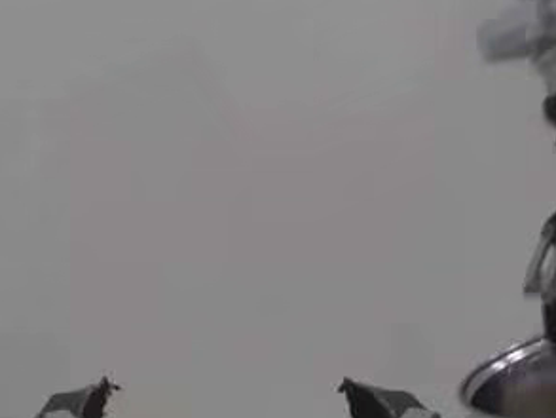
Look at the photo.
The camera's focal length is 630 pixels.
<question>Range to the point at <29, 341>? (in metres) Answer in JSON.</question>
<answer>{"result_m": 0.678}</answer>
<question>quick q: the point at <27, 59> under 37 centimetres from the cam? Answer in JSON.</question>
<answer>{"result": false}</answer>
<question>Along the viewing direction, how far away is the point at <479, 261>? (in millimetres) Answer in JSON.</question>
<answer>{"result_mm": 740}</answer>
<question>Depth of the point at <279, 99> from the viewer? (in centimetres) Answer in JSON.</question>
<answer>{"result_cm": 71.8}</answer>
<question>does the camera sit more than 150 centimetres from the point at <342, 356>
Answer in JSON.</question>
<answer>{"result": false}</answer>
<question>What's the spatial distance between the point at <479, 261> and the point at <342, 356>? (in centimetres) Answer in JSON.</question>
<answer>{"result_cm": 18.9}</answer>
